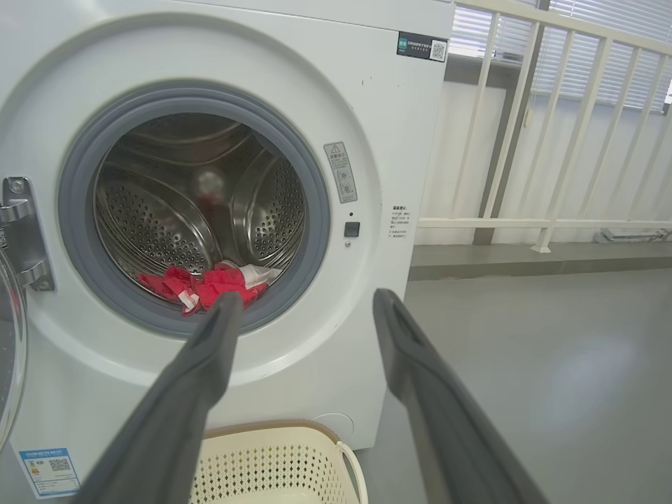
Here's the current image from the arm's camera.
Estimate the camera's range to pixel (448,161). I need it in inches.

65.5 inches

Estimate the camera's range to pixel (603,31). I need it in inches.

60.3 inches

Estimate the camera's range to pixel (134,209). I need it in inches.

28.7 inches

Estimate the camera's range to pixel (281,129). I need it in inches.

16.4 inches

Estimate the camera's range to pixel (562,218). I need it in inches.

74.7 inches

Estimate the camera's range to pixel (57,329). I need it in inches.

16.0 inches

